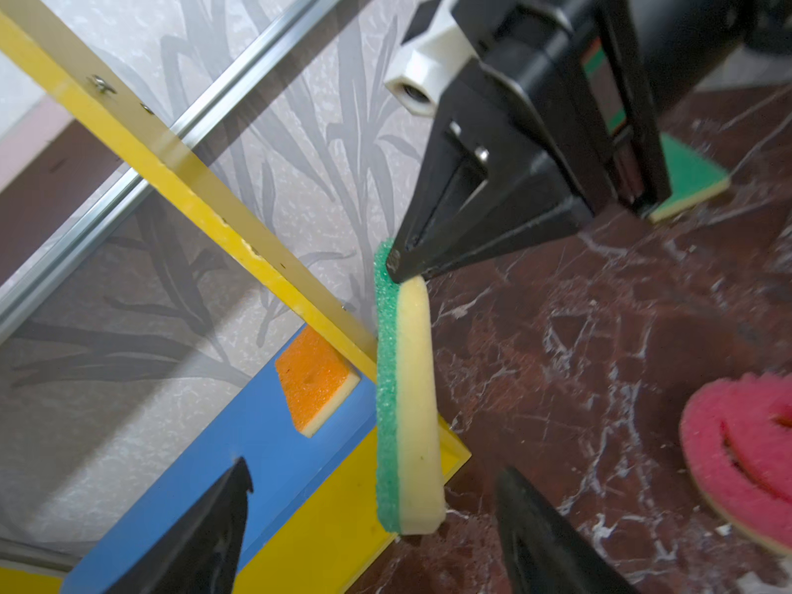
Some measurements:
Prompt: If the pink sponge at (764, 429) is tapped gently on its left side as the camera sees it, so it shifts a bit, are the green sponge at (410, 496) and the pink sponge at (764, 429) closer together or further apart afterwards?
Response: further apart

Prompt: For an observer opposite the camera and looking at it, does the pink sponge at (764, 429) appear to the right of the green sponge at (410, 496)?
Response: no

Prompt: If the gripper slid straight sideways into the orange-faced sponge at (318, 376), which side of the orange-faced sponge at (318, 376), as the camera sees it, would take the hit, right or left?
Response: right

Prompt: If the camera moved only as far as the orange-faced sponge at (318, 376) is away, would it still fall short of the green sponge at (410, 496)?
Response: no

